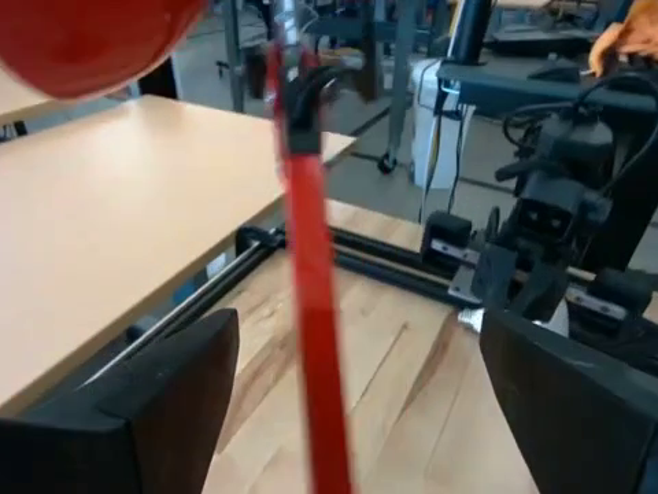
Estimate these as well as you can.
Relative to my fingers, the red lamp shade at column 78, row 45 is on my left.
